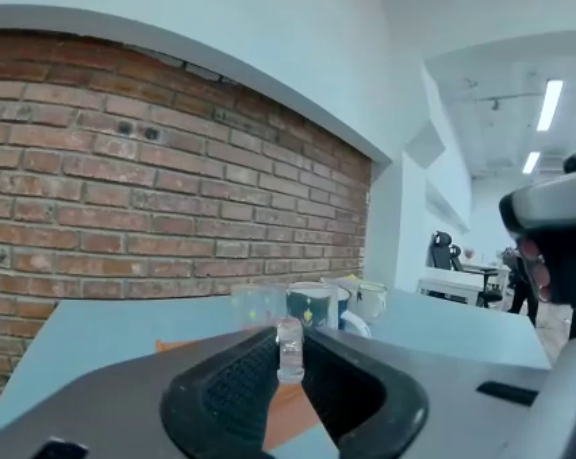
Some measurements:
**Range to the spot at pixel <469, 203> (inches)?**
Its depth is about 143.4 inches.

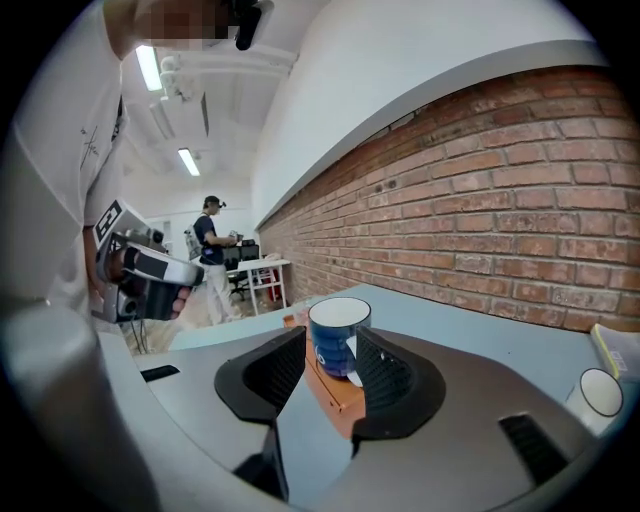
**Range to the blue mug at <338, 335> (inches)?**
Its depth is about 5.7 inches.

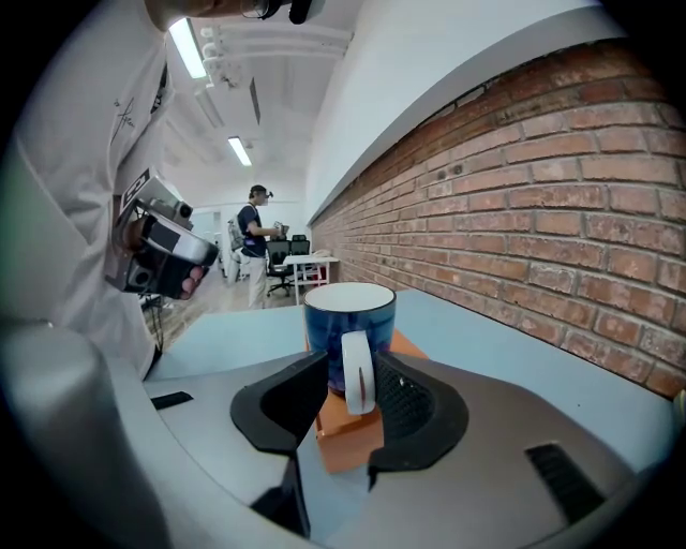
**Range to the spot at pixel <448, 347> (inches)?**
Its depth is about 11.1 inches.

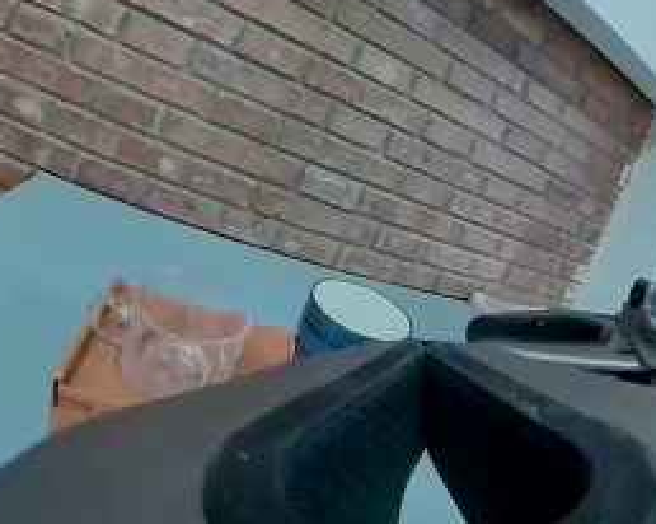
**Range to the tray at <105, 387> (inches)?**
Its depth is about 9.3 inches.

